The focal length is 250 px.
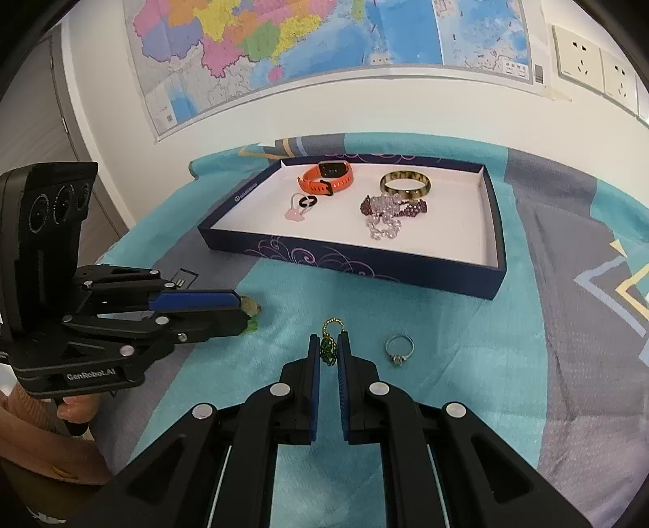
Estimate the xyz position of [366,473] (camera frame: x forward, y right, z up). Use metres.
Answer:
(0.098, 0.020, -0.099)

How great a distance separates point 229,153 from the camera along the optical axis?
18.33 inches

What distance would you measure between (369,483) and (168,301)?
0.505ft

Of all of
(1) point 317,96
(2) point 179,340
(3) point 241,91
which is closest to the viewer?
(2) point 179,340

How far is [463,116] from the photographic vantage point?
0.842ft

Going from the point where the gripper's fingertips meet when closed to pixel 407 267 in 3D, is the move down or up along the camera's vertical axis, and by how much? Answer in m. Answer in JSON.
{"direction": "up", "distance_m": 0.045}

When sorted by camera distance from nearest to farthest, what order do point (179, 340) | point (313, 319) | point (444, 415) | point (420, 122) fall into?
1. point (444, 415)
2. point (179, 340)
3. point (313, 319)
4. point (420, 122)

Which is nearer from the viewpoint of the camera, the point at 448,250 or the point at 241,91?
the point at 448,250

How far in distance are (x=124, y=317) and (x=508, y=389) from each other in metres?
0.36

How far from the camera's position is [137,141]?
0.59m

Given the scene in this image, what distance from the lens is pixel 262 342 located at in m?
0.17

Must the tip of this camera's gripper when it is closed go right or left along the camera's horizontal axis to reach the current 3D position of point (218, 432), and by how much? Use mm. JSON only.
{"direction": "left", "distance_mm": 35}

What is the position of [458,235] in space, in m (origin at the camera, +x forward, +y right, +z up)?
(0.202, 0.121, 0.040)

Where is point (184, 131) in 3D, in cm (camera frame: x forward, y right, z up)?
(49.2, -37.6, 39.1)

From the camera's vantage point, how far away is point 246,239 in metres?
0.22

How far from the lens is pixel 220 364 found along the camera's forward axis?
16.2cm

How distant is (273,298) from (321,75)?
357 millimetres

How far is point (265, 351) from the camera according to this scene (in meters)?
0.16

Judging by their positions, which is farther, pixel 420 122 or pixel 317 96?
pixel 317 96

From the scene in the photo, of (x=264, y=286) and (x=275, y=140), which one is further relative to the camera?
(x=275, y=140)

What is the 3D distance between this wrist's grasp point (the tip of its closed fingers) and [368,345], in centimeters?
3.5

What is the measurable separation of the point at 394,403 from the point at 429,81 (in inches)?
15.01

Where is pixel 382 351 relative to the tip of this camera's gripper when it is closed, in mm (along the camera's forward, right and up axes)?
(19, 33, -8)

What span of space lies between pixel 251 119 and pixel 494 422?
561 mm

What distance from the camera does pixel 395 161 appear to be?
28.4cm

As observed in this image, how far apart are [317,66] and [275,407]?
437mm

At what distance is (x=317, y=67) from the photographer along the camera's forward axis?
28.9cm
